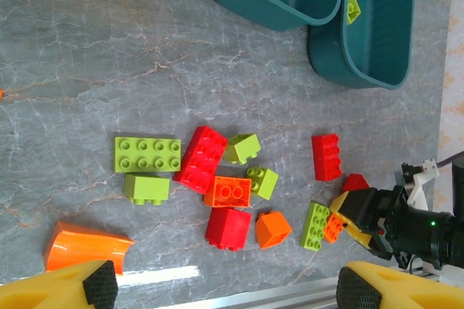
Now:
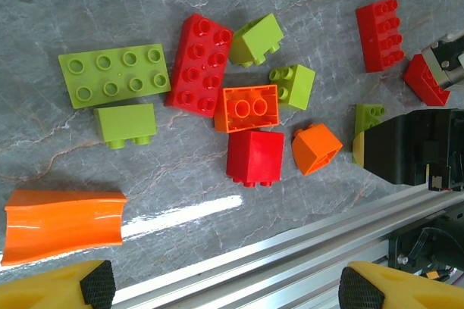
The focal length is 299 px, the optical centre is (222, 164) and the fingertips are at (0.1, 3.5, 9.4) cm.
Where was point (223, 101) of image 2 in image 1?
[213, 184]
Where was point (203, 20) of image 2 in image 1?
[210, 128]
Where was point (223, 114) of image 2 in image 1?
[212, 193]
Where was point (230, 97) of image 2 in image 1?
[218, 182]
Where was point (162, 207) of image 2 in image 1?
[153, 254]
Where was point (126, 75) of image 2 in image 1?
[155, 156]
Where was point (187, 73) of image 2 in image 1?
[194, 161]
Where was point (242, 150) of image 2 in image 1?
[221, 221]
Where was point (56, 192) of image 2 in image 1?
[84, 228]
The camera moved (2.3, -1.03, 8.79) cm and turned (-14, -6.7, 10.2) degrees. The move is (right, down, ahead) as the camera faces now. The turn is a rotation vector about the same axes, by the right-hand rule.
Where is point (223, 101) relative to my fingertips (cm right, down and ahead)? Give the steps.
Same point in image 1: (213, 184)
Lens distortion: small
Corrected for the turn = (213, 184) rotated by (14, 6.7, -10.2) degrees = (245, 109)
Shift in x = 245 - 223 = 22 px
Pixels from centre = 245 - 222 = 23 px
Depth = (focal length × move right - pixels from centre × move ahead) / shift = (299 × 2.3 - 23 × 8.79) / 22 = (687.7 - 202.17) / 22 = 485.53 / 22 = 22.1 cm
Right of the camera = (x - centre x) × depth / focal length = (223 - 222) × 22.1 / 299 = 0.1 cm
Down from the camera = (y - centre y) × depth / focal length = (101 - 164) × 22.1 / 299 = -4.7 cm
From the fingertips = (right, down, depth) - fingertips = (0.1, -4.7, 22.1) - (0.1, 3.5, 9.4) = (0.0, -8.2, 12.7) cm
Is that point where the fingertips would close? no
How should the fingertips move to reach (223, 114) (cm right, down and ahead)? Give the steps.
Same point in image 1: (212, 193)
Lens distortion: small
Corrected for the turn = (212, 193) rotated by (14, 6.7, -10.2) degrees = (246, 118)
Shift in x = 246 - 223 = 23 px
Pixels from centre = 246 - 222 = 24 px
Depth = (focal length × move right - pixels from centre × move ahead) / shift = (299 × 2.3 - 24 × 8.79) / 23 = (687.7 - 210.96) / 23 = 476.74 / 23 = 20.7 cm
Right of the camera = (x - centre x) × depth / focal length = (223 - 222) × 20.7 / 299 = 0.1 cm
Down from the camera = (y - centre y) × depth / focal length = (114 - 164) × 20.7 / 299 = -3.5 cm
From the fingertips = (right, down, depth) - fingertips = (0.1, -3.5, 20.7) - (0.1, 3.5, 9.4) = (0.0, -7.0, 11.3) cm
Is that point where the fingertips would close? no
